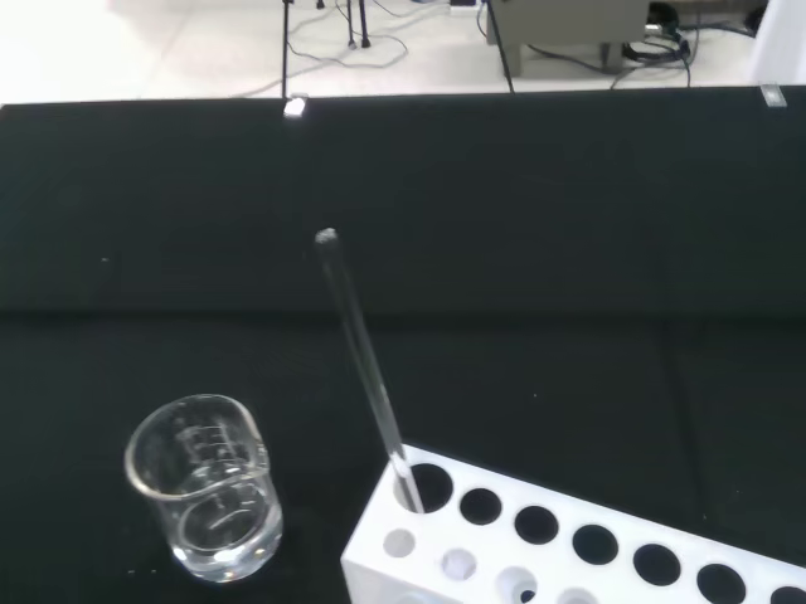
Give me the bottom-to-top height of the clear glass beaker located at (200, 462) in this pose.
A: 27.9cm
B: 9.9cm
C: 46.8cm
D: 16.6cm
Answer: B
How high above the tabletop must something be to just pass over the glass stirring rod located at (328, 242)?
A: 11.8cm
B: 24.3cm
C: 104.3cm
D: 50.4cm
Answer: B
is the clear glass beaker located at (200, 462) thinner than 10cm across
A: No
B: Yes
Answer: B
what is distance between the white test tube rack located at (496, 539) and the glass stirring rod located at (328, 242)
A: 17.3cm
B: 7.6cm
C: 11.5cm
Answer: A
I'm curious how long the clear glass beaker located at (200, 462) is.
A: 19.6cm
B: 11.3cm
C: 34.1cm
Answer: B
